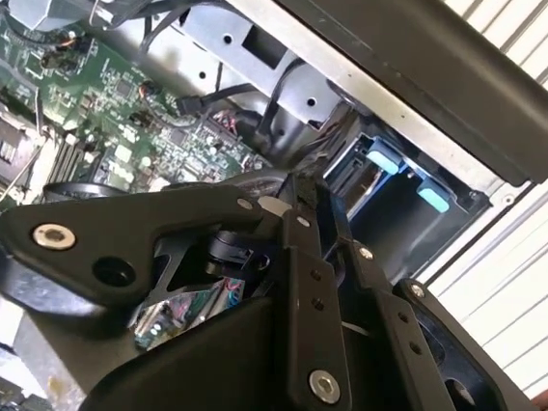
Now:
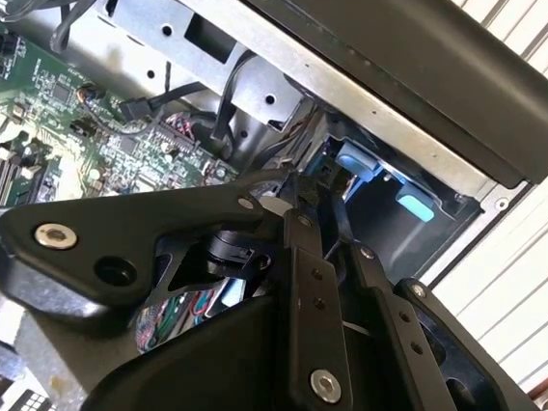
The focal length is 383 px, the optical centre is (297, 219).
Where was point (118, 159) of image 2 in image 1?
[167, 149]
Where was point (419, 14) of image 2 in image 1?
[444, 38]
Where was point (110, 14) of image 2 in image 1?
[181, 24]
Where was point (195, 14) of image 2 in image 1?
[253, 27]
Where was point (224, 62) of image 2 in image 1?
[274, 68]
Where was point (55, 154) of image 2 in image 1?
[113, 142]
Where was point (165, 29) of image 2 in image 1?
[226, 38]
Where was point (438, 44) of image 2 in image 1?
[459, 62]
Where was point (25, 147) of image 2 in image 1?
[88, 134]
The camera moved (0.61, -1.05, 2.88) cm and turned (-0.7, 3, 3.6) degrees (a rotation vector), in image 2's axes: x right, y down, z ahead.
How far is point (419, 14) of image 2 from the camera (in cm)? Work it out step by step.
Same point in image 1: (444, 38)
Lens distortion: small
With the camera's turn undone = (444, 38) rotated by (0.7, -3, -3.6) degrees = (411, 27)
Disparity in y = 27 - 14 = 13 px
Pixels from centre = 27 - 219 = -192 px
Depth = (focal length * move down - pixels from centre * move ahead) / disparity = (383 * (-1.05) - (-192) * 2.88) / 13 = (-402.15 - (-552.96)) / 13 = 150.81 / 13 = 11.6 cm
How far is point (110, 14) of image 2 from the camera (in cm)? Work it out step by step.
Same point in image 1: (181, 24)
Lens distortion: small
With the camera's turn undone = (181, 24) rotated by (0.7, -3, -3.6) degrees = (145, 23)
Disparity in x = 145 - 110 = 35 px
Pixels from centre = 145 - 297 = -152 px
Depth = (focal length * move right - pixels from centre * move ahead) / disparity = (383 * 0.61 - (-152) * 2.88) / 35 = (233.63 - (-437.76)) / 35 = 671.39 / 35 = 19.2 cm
